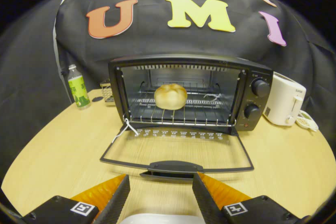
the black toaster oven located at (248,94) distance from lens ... 21.3 centimeters
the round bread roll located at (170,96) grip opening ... 7.2 centimeters
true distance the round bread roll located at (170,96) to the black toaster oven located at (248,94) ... 16.3 centimeters
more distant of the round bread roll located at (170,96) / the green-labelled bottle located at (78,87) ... the green-labelled bottle
